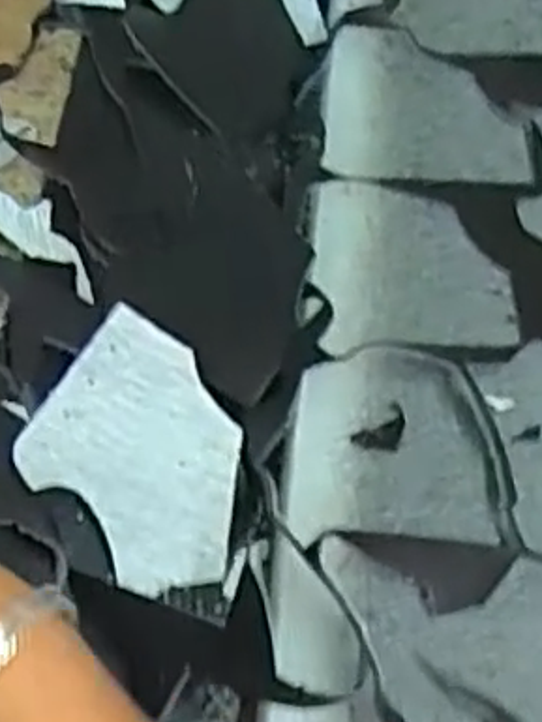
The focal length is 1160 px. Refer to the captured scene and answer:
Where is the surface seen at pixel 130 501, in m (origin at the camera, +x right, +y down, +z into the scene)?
(-0.063, 0.063, 0.512)

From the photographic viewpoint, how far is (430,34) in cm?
67.5

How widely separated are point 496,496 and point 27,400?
211mm

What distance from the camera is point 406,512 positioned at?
505mm

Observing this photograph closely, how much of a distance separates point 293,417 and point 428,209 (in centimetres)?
14.6

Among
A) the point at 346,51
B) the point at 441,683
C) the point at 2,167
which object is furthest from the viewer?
the point at 346,51

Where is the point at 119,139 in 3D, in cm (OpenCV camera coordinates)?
(-8.1, -11.6, 61.9)

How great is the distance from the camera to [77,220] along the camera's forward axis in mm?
592

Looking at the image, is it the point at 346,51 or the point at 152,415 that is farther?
the point at 346,51

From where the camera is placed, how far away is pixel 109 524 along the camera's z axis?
505mm

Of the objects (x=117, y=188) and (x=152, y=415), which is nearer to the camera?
(x=152, y=415)

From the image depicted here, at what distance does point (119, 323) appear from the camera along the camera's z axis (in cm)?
54.0

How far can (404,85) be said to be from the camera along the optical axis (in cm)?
65.4

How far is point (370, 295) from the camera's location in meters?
0.558

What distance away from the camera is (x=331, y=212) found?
58.6cm

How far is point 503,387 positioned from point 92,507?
19.6cm

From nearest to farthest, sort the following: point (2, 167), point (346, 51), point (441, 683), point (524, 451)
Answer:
point (441, 683) → point (524, 451) → point (2, 167) → point (346, 51)

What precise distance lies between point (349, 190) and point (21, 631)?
0.350 meters

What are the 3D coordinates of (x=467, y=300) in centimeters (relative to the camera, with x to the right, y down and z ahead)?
(9.2, -2.7, 57.2)

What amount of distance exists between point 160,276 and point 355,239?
0.346 feet

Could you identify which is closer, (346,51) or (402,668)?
(402,668)

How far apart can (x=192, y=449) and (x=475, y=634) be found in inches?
5.91

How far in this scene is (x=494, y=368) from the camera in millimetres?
547
